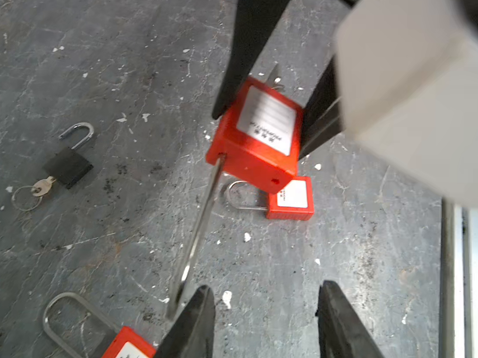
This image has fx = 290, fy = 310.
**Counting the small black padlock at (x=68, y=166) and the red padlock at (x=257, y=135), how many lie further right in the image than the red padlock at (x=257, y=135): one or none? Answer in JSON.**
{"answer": "none"}

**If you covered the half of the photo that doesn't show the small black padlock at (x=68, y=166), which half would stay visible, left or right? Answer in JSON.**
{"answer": "left"}

